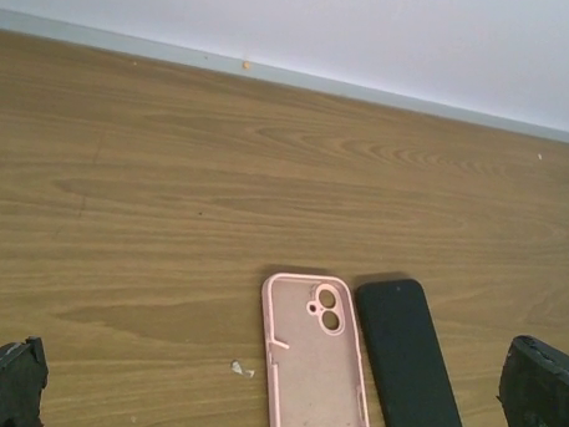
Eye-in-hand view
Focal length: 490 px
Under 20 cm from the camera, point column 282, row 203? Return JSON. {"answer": false}
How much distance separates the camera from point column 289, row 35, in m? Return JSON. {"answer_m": 0.459}
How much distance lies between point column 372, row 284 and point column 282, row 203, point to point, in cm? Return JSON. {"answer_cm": 10.2}
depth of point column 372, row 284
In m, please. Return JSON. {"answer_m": 0.417}
